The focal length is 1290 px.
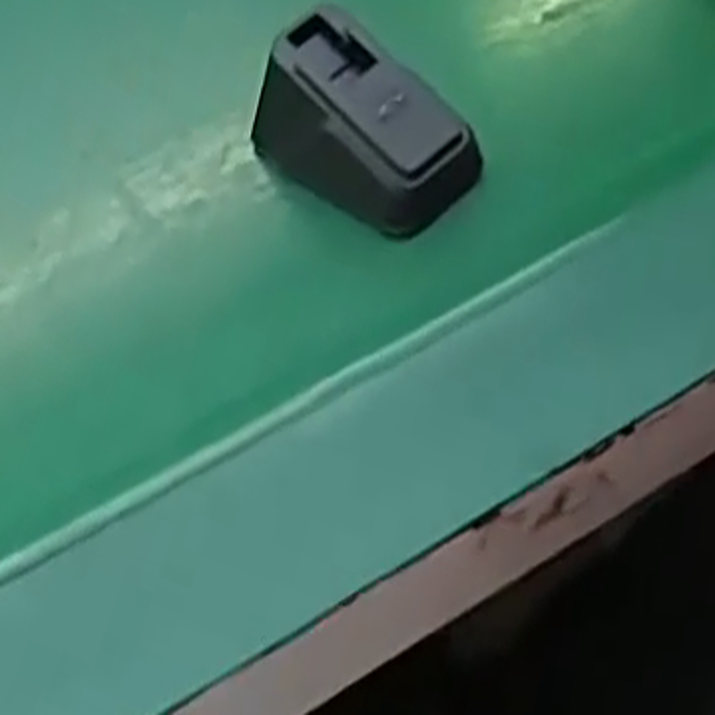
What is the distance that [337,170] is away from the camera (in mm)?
386

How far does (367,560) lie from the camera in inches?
15.48

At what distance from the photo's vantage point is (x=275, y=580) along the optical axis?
39.8cm

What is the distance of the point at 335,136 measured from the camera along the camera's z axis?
1.250 feet

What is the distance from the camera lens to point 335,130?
0.381 m

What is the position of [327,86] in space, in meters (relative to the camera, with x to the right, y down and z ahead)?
(-0.009, -0.080, 0.381)

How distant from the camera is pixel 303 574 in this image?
0.395m

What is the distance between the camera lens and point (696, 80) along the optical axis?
47.4 centimetres

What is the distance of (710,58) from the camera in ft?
1.509

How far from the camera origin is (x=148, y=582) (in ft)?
1.282

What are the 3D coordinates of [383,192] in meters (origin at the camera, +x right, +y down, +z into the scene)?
(0.008, -0.049, 0.382)
